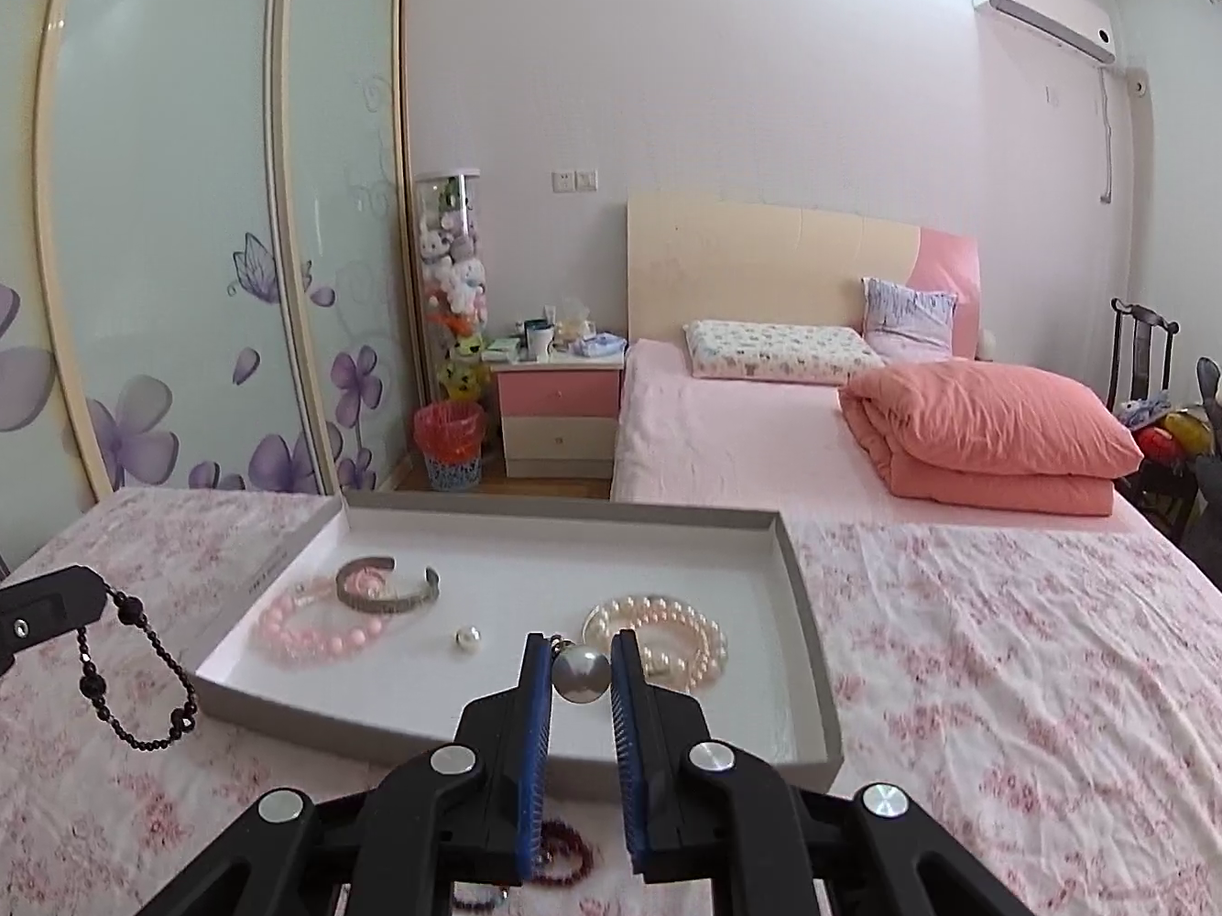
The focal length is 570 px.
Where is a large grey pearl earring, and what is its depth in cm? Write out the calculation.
Pixel: (580, 672)
Opposite edges: (568, 701), (592, 648)
Size in pixels = √((592 − 568)² + (701 − 648)²) = 58 px
Physical size ≈ 1.3 cm
Depth = focal length × physical size / size in pixels = 570 × 1.3 / 58 = 12.8 cm
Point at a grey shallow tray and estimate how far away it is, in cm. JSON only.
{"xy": [793, 594], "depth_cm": 30.6}
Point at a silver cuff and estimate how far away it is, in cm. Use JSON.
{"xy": [385, 595], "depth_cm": 33.6}
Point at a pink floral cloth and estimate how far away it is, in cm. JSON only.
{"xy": [1040, 691], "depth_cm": 23.5}
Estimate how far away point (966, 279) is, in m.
1.77
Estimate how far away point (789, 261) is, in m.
1.89
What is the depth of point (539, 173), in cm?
190.4
